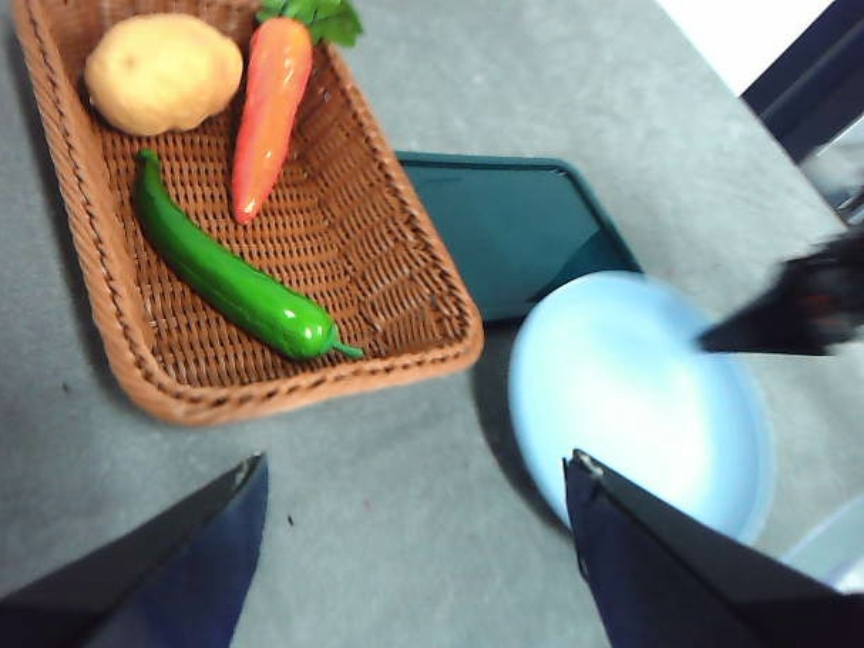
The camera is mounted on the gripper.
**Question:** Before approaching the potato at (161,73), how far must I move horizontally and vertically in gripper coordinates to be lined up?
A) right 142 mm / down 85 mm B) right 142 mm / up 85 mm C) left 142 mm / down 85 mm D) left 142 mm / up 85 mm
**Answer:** D)

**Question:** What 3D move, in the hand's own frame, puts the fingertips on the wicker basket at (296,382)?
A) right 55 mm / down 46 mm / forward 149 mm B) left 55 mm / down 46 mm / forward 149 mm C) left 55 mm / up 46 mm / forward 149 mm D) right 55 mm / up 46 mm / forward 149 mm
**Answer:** B)

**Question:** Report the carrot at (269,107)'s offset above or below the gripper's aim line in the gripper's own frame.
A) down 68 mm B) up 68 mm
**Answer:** B)

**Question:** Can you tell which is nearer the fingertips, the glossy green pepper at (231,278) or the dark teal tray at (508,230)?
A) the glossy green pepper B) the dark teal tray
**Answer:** A)

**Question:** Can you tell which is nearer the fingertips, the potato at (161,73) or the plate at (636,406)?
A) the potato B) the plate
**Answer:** A)

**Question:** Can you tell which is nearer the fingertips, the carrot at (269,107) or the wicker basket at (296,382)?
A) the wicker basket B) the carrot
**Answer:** A)

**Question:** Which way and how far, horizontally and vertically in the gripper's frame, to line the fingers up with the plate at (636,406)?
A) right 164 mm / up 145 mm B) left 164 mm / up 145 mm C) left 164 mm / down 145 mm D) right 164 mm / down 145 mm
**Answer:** D)

